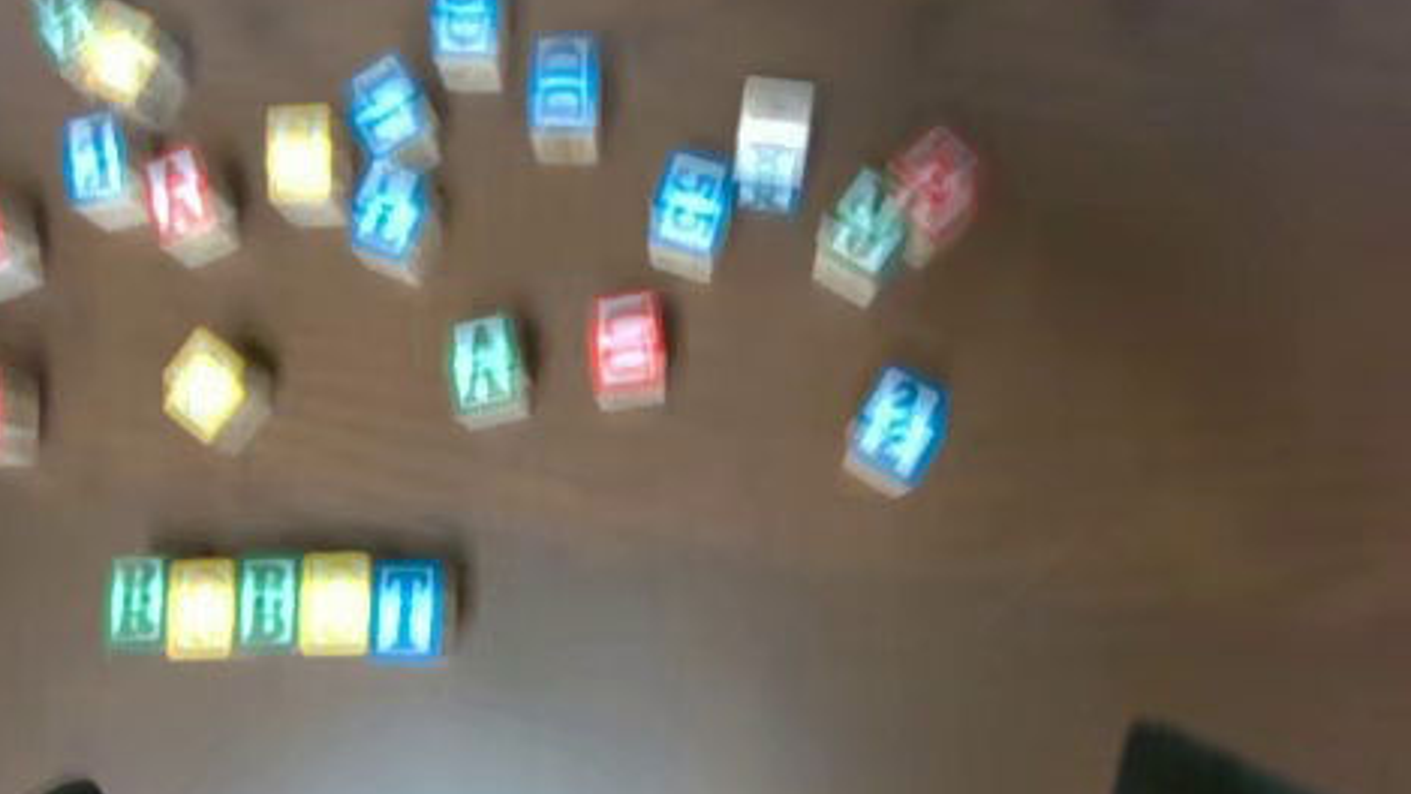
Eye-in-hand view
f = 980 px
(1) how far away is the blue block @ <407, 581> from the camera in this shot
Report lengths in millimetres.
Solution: 415 mm
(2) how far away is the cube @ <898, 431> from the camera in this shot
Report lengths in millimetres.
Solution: 401 mm
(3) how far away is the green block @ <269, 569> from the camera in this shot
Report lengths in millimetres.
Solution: 424 mm
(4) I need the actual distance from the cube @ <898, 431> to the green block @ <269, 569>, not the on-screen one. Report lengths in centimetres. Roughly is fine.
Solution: 27 cm
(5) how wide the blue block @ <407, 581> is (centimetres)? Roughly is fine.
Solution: 3 cm
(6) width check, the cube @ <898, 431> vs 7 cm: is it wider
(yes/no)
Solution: no
